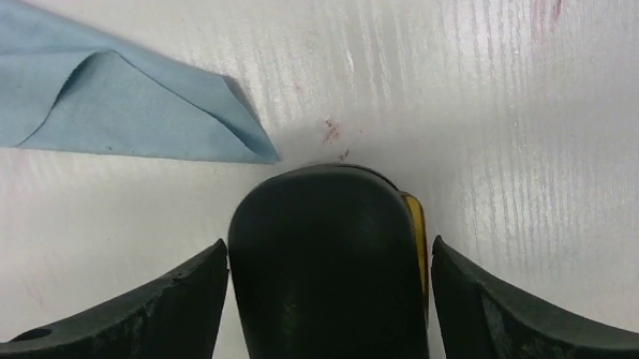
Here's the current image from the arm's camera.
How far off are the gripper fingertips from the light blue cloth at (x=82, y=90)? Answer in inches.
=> About 4.1 inches.
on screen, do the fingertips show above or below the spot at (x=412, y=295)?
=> Above.
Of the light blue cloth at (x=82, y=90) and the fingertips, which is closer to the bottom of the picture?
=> The fingertips.
